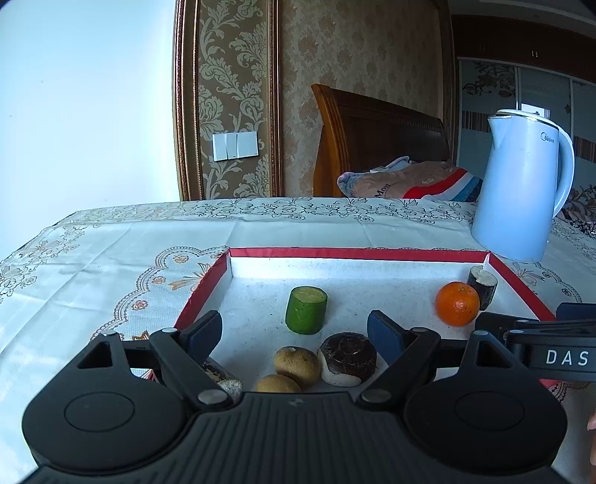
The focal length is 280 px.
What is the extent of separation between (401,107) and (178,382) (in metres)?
1.973

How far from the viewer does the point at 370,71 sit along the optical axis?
53.38 inches

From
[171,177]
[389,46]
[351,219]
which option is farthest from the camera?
[389,46]

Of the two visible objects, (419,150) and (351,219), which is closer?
(351,219)

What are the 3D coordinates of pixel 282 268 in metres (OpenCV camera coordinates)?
(-0.013, 0.023, 0.296)

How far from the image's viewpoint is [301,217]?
1.585 ft

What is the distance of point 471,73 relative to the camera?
251.2cm

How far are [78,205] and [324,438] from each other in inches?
36.79

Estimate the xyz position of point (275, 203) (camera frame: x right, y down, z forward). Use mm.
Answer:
(-41, -90, 563)

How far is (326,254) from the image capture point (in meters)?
0.293

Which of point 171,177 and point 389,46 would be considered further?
point 389,46

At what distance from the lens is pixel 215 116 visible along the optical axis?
803mm

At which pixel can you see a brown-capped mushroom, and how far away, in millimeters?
(346, 357), 171 millimeters

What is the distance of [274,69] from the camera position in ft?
2.899

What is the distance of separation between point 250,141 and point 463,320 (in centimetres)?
88.8

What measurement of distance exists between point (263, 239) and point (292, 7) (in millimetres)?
1129

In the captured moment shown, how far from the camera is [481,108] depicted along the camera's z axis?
262.8 cm

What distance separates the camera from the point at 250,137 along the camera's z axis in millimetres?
917
